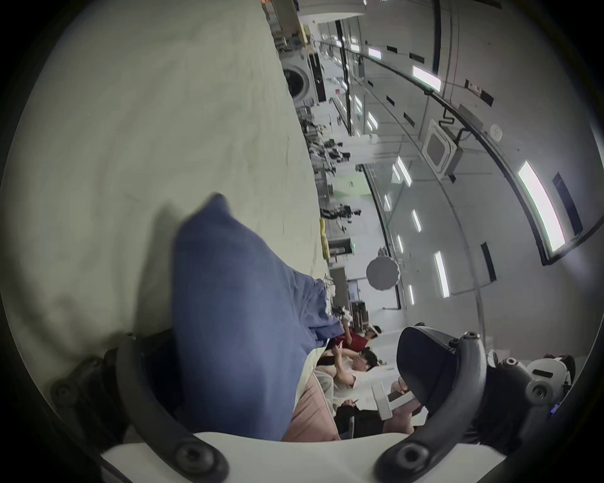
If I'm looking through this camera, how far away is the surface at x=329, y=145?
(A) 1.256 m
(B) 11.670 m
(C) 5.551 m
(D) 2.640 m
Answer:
(C)
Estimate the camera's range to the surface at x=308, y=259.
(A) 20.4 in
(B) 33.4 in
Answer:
(A)
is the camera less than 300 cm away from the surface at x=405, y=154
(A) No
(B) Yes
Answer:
(A)
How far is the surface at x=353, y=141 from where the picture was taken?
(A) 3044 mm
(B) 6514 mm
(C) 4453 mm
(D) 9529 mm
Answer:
(B)
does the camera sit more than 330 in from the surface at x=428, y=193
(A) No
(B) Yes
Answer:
(A)
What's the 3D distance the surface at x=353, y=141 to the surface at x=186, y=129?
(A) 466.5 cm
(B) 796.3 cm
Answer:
(B)
